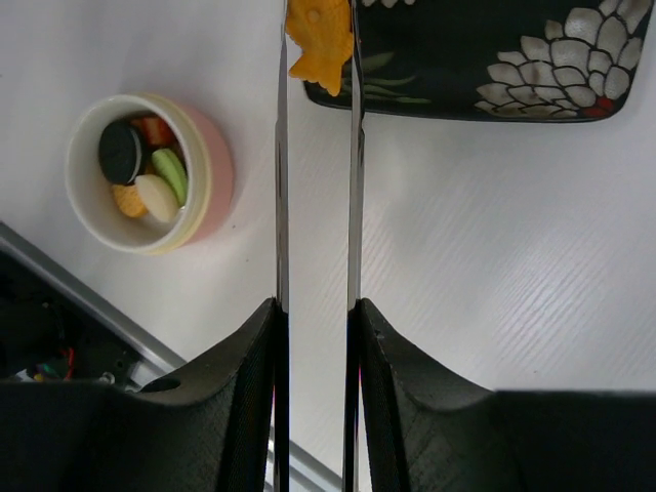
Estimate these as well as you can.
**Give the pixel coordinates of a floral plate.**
(492, 62)

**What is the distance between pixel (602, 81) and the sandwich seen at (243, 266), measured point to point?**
I don't see a sandwich.

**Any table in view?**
Yes.

